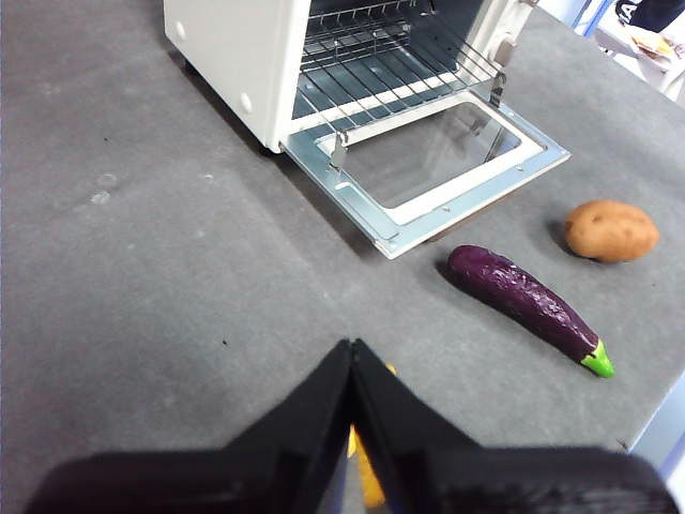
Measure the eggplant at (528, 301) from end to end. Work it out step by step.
Real span ≈ 15.4 cm
Endpoints: (452, 253), (605, 350)
Apparent span = √((605 - 452)² + (350 - 253)²) = 181 px
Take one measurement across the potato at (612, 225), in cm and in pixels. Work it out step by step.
Real span ≈ 6.3 cm
Endpoints: (612, 200), (612, 261)
Apparent span = 261 - 200 = 61 px
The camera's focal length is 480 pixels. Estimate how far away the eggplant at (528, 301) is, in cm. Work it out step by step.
Distance = focal length · real span / apparent span = 480 · 15.4 / 181 = 40.8 cm
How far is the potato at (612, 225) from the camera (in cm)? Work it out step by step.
Distance = focal length · real span / apparent span = 480 · 6.3 / 61 = 49.6 cm
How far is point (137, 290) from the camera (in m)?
0.38
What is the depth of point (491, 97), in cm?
57.6
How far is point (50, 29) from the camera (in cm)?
53.8
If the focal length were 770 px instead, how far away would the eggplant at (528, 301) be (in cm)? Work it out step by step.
Distance = focal length · real span / apparent span = 770 · 15.4 / 181 = 65.5 cm
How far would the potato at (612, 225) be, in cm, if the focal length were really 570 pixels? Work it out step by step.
Distance = focal length · real span / apparent span = 570 · 6.3 / 61 = 58.9 cm
